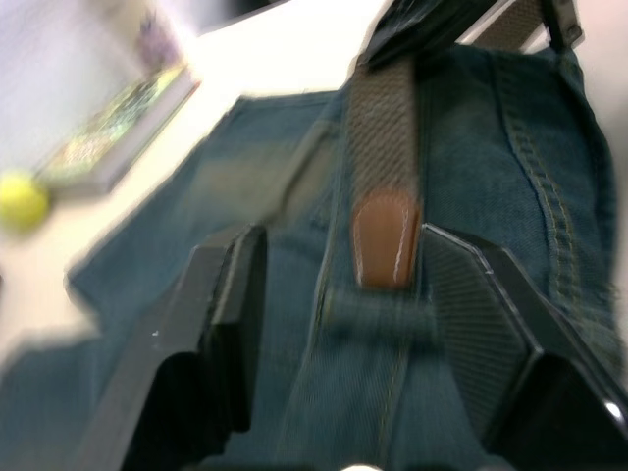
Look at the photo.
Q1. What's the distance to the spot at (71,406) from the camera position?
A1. 0.212 meters

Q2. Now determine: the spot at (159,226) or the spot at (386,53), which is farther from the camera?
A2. The spot at (159,226)

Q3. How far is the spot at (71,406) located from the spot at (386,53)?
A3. 0.248 meters

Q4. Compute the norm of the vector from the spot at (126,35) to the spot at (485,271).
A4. 0.726 meters

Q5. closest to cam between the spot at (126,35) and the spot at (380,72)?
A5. The spot at (380,72)

